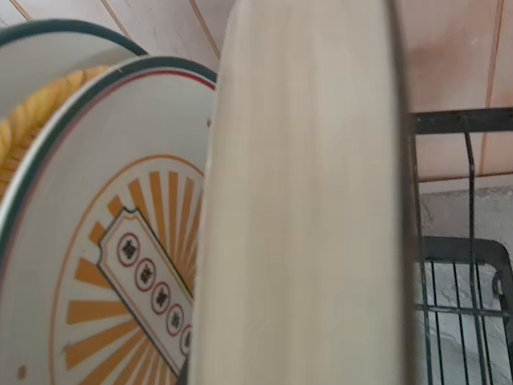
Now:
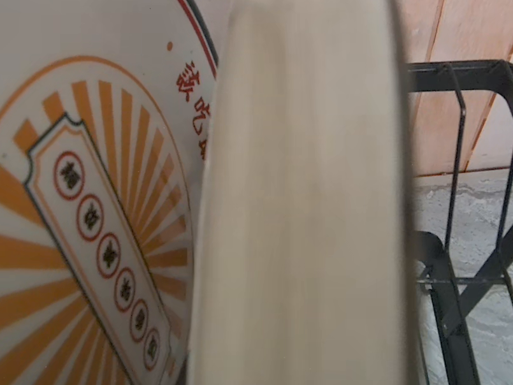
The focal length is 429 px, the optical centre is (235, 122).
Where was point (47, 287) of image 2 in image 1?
[115, 328]
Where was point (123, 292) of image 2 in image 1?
[174, 321]
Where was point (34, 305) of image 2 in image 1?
[111, 335]
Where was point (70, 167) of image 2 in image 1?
[129, 243]
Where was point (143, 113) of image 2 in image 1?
[187, 182]
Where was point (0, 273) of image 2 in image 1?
[89, 319]
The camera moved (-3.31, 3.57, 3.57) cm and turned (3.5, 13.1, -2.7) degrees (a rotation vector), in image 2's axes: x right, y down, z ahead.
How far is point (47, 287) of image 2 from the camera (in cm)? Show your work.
In image 1: (115, 328)
Lens distortion: small, but non-square pixels can throw off triangulation
Depth by eye ≈ 9.2 cm
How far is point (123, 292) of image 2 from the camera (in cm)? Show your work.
In image 1: (174, 321)
Lens distortion: small, but non-square pixels can throw off triangulation
Depth by eye ≈ 12.0 cm
